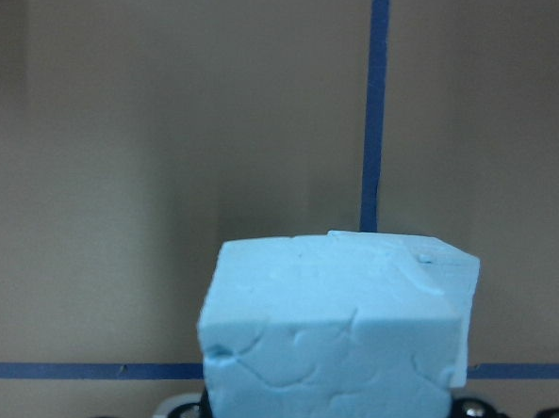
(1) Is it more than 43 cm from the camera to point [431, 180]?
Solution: no
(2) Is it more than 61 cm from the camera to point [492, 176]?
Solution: no
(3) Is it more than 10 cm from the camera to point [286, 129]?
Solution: yes
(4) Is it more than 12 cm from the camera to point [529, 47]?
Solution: yes
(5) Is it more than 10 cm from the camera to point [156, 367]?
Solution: yes
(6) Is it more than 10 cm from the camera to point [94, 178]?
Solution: yes
